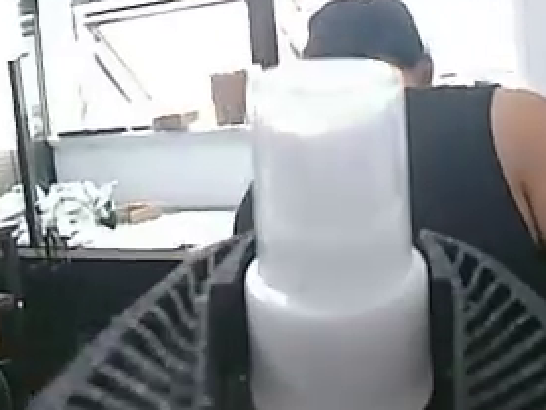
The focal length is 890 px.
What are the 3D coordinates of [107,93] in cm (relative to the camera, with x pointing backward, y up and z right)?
(-315.0, 38.6, -56.5)

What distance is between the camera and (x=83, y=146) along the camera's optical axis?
122.59 inches

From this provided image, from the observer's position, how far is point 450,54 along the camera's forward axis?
8.002ft

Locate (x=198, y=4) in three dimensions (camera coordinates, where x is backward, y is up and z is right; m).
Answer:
(-2.878, 0.642, -0.244)

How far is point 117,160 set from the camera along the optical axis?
3048 mm

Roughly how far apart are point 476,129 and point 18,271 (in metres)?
1.667

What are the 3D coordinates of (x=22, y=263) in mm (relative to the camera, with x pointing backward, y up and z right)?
(-2407, -139, -625)

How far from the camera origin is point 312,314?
0.117 metres

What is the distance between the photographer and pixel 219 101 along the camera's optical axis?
287.7cm

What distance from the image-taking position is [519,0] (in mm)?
2268

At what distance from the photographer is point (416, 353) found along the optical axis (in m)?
0.121

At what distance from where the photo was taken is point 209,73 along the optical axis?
114.91 inches

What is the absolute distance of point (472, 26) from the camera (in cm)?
238.7
